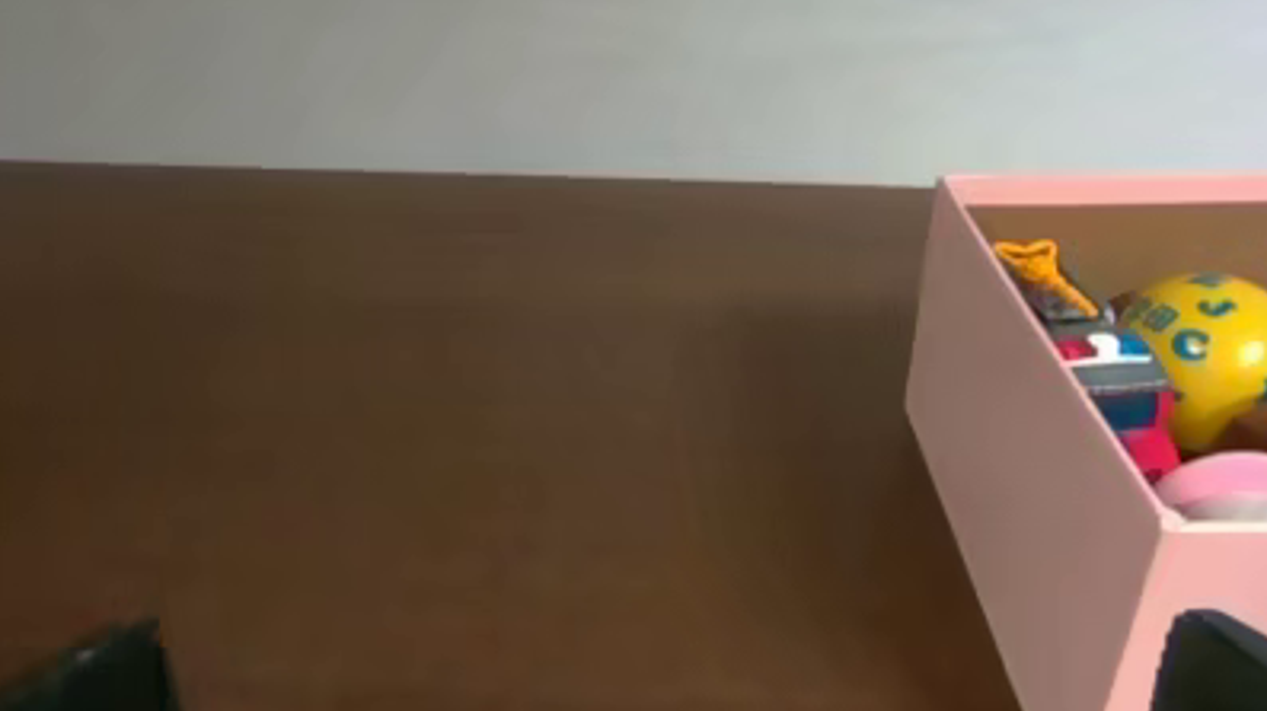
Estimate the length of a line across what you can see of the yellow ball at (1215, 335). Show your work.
True span ≈ 5.3 cm
Edge pixels: (1188, 276), (1249, 409)
Span in pixels = √((1249 - 1188)² + (409 - 276)²) = 146 px
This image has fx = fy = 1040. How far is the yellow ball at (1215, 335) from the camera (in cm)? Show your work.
Depth = focal length · true span / span in pixels = 1040 · 5.3 / 146 = 37.8 cm
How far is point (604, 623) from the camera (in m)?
0.326
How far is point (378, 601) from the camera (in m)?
0.334
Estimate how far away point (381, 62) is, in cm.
61.6
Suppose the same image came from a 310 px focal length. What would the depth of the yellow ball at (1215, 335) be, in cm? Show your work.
Depth = focal length · true span / span in pixels = 310 · 5.3 / 146 = 11.3 cm
